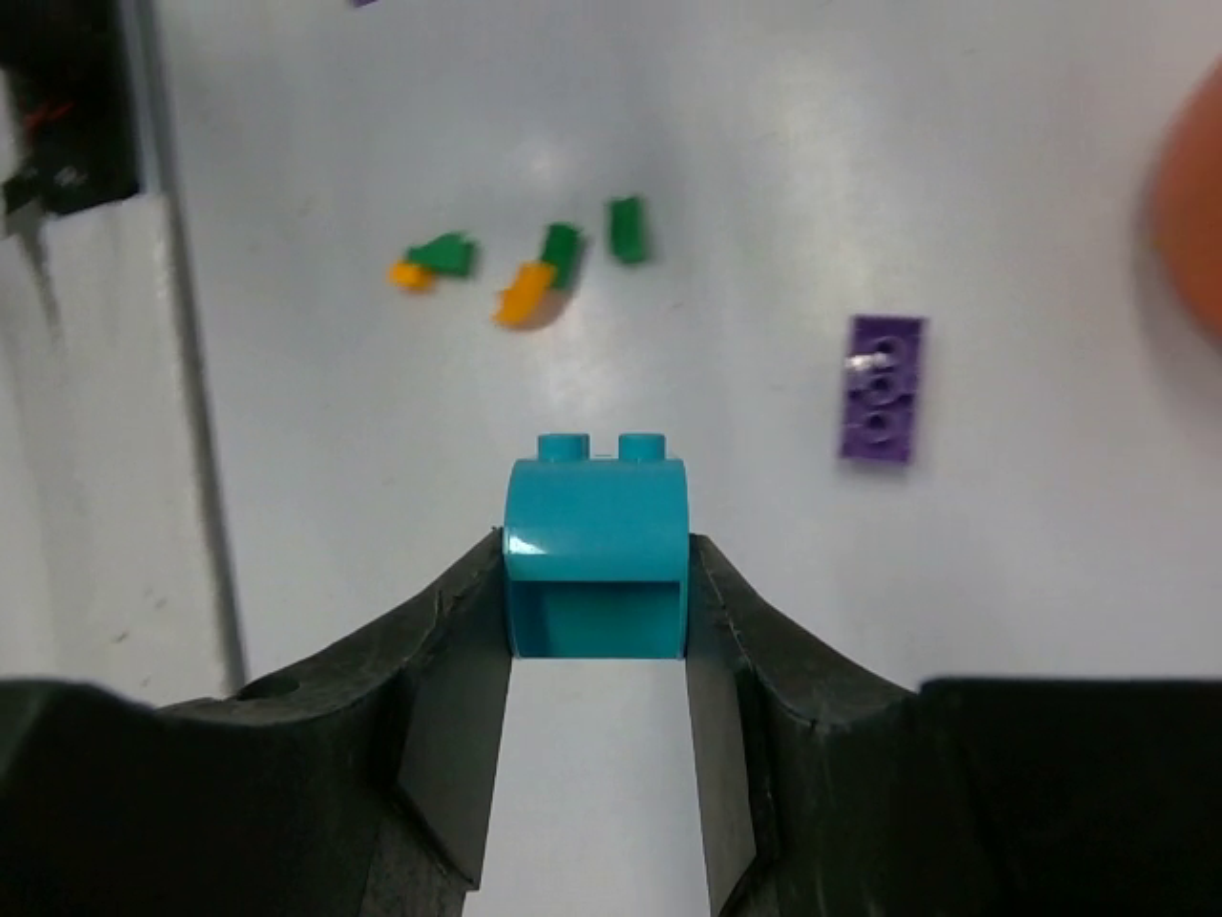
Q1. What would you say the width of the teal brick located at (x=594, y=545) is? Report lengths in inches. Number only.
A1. 1.3

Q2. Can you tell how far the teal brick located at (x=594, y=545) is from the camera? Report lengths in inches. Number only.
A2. 5.0

